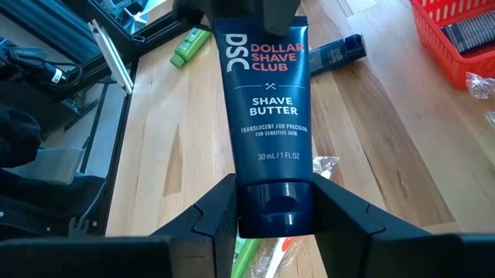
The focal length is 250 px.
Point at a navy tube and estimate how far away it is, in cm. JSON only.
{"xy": [265, 62], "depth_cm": 10.3}
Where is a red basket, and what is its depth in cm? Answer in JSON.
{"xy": [437, 12], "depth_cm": 26.1}
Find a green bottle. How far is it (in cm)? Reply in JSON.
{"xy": [188, 47], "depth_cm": 44.4}
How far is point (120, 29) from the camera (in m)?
0.502
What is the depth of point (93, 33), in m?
0.483
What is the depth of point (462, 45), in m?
0.242
